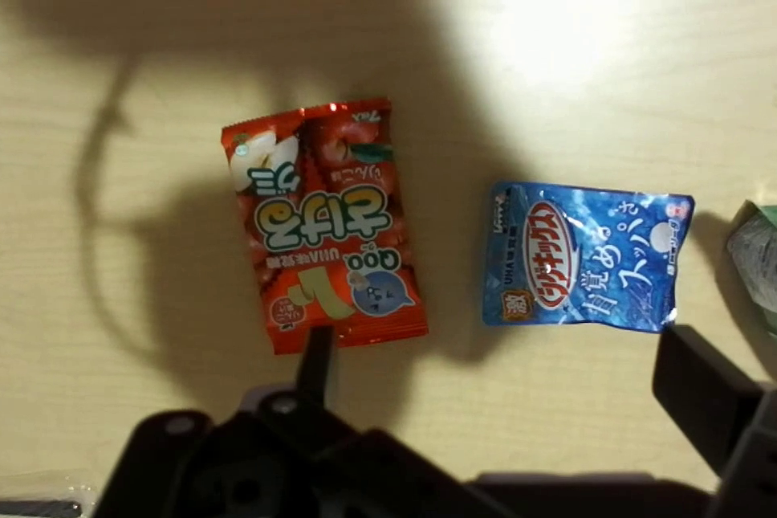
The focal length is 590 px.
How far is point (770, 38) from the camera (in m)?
0.319
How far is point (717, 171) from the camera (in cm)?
33.9
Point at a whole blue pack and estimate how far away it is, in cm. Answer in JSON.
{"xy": [587, 258], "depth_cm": 35.4}
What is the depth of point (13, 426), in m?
0.419
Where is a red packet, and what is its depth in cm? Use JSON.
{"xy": [323, 229], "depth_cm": 34.5}
